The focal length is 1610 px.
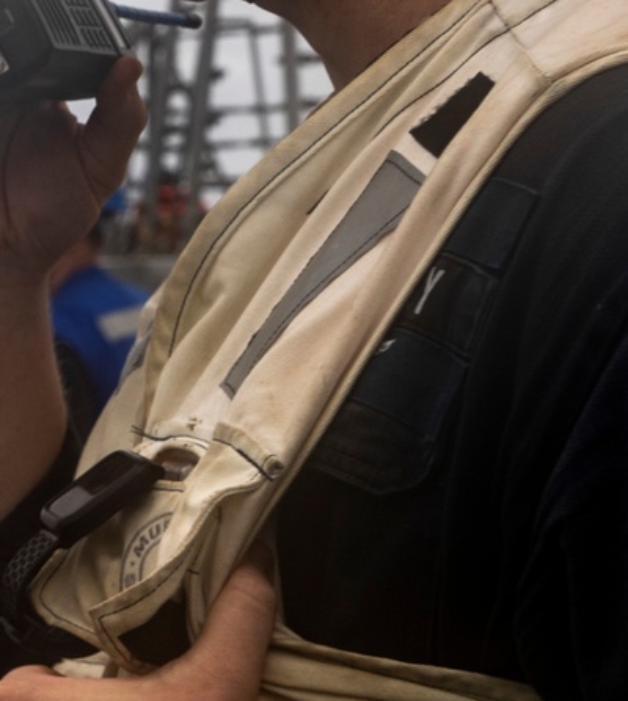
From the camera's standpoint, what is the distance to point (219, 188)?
33.2 ft

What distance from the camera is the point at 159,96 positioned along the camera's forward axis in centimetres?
1026

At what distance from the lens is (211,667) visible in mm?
1298

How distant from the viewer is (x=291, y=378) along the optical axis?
4.22 feet

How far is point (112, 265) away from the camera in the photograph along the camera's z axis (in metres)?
9.41

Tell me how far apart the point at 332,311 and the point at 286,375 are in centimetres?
6

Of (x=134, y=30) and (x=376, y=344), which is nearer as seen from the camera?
(x=376, y=344)

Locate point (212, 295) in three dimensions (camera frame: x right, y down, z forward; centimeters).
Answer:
(-10, -5, 158)

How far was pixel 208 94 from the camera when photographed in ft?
32.2

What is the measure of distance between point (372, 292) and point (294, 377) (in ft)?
0.30

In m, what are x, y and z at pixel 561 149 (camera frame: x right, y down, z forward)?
(0.19, -0.15, 1.23)

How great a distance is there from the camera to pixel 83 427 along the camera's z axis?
277 cm

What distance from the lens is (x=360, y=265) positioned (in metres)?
1.32

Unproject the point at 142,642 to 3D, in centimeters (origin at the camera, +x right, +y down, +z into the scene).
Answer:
(-14, 23, 136)

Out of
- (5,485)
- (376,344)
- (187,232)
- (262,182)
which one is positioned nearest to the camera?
(376,344)

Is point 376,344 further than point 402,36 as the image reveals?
No

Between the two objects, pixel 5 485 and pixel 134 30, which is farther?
pixel 134 30

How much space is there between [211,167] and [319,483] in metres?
8.81

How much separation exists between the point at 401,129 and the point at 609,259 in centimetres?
34

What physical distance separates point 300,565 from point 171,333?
39 cm

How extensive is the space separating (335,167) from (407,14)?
20 cm

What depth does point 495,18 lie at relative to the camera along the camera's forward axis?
1421mm

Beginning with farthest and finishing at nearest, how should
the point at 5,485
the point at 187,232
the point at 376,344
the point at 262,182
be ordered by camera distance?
the point at 187,232, the point at 5,485, the point at 262,182, the point at 376,344
